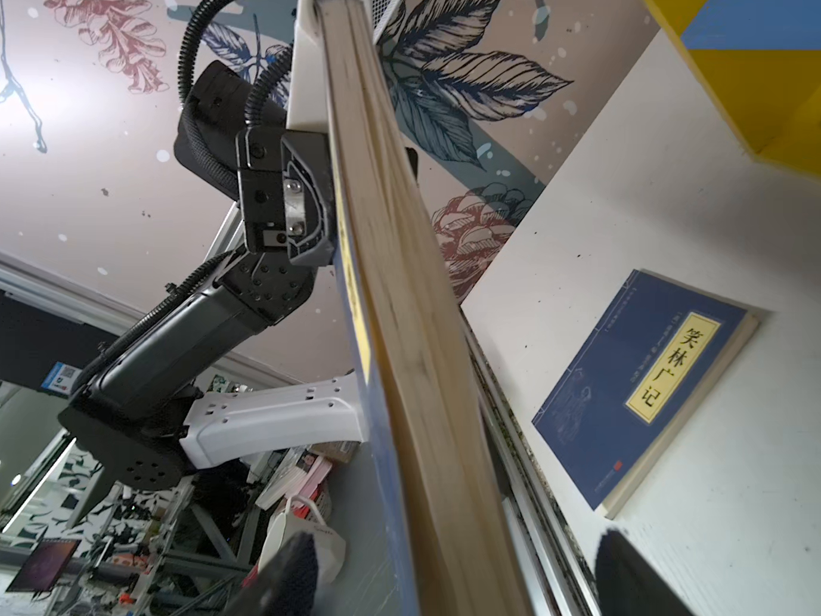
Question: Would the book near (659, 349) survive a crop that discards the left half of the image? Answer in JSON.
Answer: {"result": "yes"}

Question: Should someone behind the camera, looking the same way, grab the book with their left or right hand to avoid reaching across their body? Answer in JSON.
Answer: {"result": "right"}

